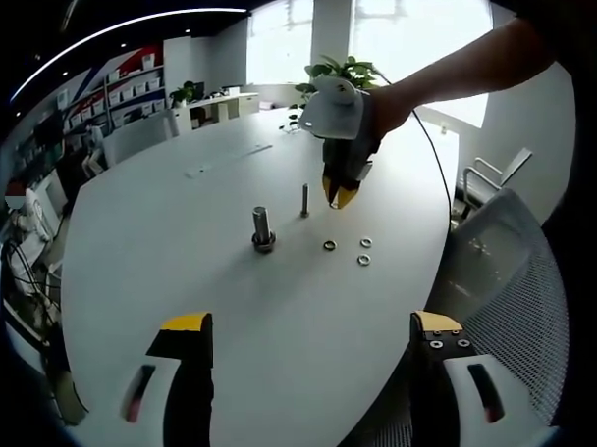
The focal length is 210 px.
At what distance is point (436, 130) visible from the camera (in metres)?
1.23

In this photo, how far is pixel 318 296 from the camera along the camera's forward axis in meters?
0.24

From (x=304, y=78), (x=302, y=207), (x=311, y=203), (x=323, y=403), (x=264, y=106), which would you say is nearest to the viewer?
(x=323, y=403)

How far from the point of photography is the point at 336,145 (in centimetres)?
28.4

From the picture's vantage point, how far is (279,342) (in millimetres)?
196

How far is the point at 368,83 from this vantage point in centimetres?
73.4

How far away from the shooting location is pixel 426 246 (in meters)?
0.30

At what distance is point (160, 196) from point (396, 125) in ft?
1.67

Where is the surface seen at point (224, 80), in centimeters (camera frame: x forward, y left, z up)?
(354.7, 163.6, 311.1)

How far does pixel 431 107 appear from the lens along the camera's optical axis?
1.72 meters

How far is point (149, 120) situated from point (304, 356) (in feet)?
4.49

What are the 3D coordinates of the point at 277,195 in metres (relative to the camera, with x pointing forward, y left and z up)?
(0.416, 0.043, 0.056)

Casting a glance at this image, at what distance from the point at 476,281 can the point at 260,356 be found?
0.34 m

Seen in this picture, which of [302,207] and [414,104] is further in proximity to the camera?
[302,207]

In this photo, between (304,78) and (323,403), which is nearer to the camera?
(323,403)

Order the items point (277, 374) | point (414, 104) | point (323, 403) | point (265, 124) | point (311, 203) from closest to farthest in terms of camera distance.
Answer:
point (323, 403)
point (277, 374)
point (414, 104)
point (311, 203)
point (265, 124)

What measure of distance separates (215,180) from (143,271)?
0.28 metres

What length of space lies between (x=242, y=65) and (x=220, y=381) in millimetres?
4518

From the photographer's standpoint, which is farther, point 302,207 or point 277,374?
point 302,207

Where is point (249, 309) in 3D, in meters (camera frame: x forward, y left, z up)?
(0.227, 0.058, -0.101)

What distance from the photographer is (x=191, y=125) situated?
2.40 meters

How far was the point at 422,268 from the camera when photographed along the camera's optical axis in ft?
0.89

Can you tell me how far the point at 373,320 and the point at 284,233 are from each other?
0.19m
